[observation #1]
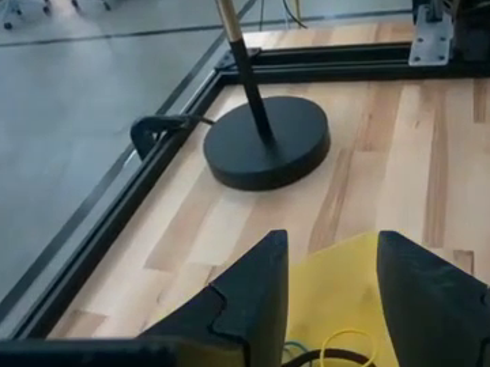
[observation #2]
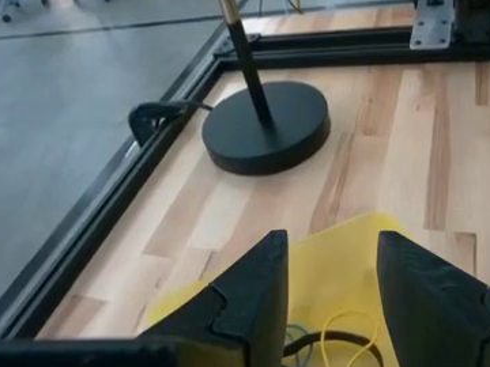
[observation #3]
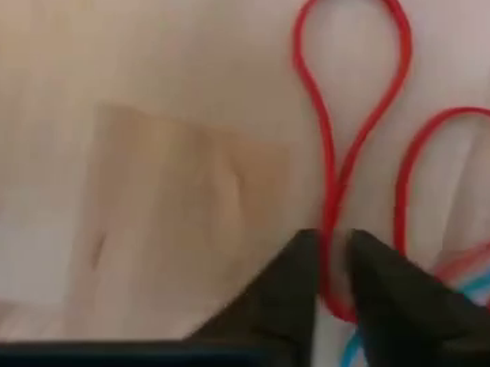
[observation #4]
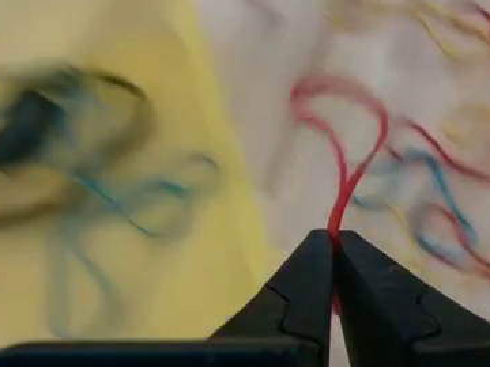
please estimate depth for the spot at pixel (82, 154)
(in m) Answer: About 0.308 metres
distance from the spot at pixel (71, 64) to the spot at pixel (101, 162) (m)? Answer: About 0.086 metres
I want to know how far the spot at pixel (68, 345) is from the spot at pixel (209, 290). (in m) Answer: About 0.241 metres
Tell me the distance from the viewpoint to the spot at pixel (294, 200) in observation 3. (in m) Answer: About 0.088 metres
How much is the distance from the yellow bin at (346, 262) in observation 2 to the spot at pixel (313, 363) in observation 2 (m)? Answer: About 0.079 metres
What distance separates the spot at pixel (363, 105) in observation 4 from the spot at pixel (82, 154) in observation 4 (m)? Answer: About 0.200 metres
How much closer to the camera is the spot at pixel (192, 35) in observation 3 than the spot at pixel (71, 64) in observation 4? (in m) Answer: 0.258 metres
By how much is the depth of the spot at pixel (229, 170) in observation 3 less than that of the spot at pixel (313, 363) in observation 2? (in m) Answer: 0.227 metres
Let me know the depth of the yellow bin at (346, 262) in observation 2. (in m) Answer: About 0.345 metres
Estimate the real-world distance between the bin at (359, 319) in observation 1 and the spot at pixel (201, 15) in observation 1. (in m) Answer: About 3.442 metres
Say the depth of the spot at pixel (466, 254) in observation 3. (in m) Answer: About 0.093 metres
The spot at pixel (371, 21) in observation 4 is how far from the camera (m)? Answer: About 0.352 metres
